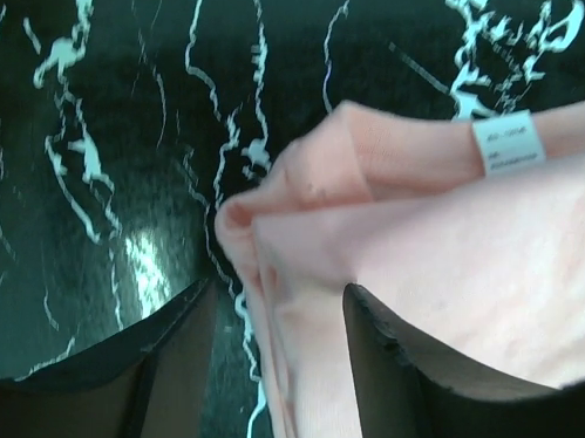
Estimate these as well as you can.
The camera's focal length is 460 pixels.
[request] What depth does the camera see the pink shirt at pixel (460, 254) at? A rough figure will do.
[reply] It's about 16cm away.
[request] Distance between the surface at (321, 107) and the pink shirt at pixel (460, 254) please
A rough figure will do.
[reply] My estimate is 8cm.
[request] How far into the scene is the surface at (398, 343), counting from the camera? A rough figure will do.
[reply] The depth is 9cm.
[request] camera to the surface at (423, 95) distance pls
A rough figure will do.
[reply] 19cm or so.
